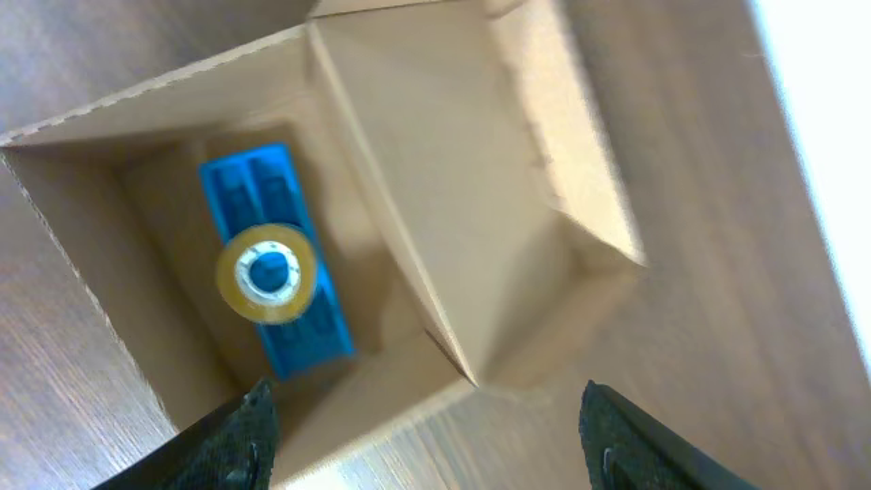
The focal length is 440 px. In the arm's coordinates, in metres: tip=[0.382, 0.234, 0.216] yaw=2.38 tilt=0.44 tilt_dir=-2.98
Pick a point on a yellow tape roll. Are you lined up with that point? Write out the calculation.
Yellow tape roll: at (274, 305)
Going straight down, the gripper lands at: (344, 268)
Gap right in the picture ≈ -0.045 m
Gap up in the picture ≈ -0.015 m
Picture right, in the arm's axes = (cos(yaw), sin(yaw)) = (cos(2.38), sin(2.38)) = (-0.724, 0.690)
Picture up, in the arm's axes = (-sin(yaw), cos(yaw)) = (-0.690, -0.724)
Move = gap right × picture right + gap up × picture up = -0.045 × (-0.724, 0.690) + (-0.015) × (-0.690, -0.724) = (0.043, -0.020) m
Goal = tip + move = (0.382, 0.234) + (0.043, -0.020) = (0.425, 0.214) m
Distance to move = √(0.043² + (-0.020)²) = 0.047 m
Lined up (within 0.02 m)? 0.047 ≥ 0.02, so no
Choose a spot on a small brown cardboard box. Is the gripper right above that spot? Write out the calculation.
Small brown cardboard box: at (418, 95)
Going straight down, the gripper lands at: (344, 268)
Gap right in the picture ≈ 0.034 m
Gap up in the picture ≈ 0.103 m
Picture right, in the arm's axes = (cos(yaw), sin(yaw)) = (cos(2.38), sin(2.38)) = (-0.724, 0.690)
Picture up, in the arm's axes = (-sin(yaw), cos(yaw)) = (-0.690, -0.724)
Move = gap right × picture right + gap up × picture up = 0.034 × (-0.724, 0.690) + 0.103 × (-0.690, -0.724) = (-0.096, -0.051) m
Goal = tip + move = (0.382, 0.234) + (-0.096, -0.051) = (0.286, 0.183) m
Distance to move = √((-0.096)² + (-0.051)²) = 0.109 m
Lined up (within 0.02 m)? 0.109 ≥ 0.02, so no
